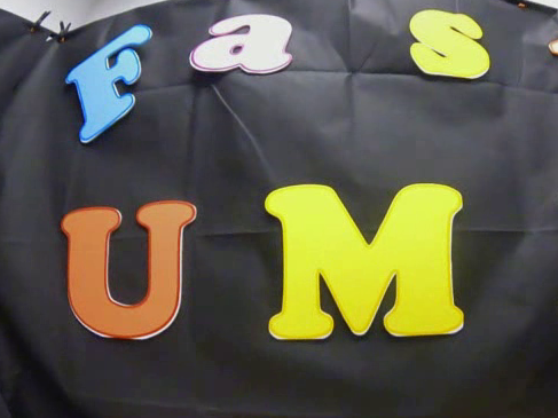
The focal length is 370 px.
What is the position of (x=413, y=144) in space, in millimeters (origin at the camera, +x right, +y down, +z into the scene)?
(241, -144, 644)

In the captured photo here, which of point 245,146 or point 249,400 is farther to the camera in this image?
point 245,146

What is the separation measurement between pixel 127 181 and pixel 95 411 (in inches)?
21.71

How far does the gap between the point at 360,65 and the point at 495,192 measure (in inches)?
15.68

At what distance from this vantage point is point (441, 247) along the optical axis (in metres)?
0.589

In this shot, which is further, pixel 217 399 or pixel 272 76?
pixel 272 76

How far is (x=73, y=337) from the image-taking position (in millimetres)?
645

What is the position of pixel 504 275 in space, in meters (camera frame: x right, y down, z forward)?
(0.407, 0.121, 0.563)

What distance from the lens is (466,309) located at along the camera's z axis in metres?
0.557

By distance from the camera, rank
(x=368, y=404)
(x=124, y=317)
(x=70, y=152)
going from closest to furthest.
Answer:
(x=368, y=404), (x=124, y=317), (x=70, y=152)

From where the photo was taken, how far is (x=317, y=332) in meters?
0.580

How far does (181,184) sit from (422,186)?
1.472 feet

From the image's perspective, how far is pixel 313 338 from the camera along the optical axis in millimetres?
579

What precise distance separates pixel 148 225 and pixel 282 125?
330 mm

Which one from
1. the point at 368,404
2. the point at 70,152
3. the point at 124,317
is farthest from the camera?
the point at 70,152

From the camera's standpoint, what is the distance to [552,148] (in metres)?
0.618

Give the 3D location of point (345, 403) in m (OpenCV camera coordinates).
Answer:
(0.108, 0.382, 0.545)

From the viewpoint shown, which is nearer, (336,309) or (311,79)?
(336,309)

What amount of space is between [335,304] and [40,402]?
74.1 centimetres

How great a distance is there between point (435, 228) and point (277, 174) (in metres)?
0.299

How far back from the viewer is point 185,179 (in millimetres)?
704

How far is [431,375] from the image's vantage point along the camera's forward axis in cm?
53.8

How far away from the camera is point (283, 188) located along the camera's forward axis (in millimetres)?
647
